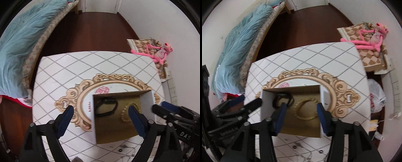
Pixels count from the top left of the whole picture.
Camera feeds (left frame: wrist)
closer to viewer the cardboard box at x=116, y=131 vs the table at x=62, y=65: The cardboard box.
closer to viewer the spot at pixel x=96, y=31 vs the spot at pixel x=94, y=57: The spot at pixel x=94, y=57.
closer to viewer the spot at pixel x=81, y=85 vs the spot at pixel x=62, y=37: The spot at pixel x=81, y=85.
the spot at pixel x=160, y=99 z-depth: 26.5 cm.
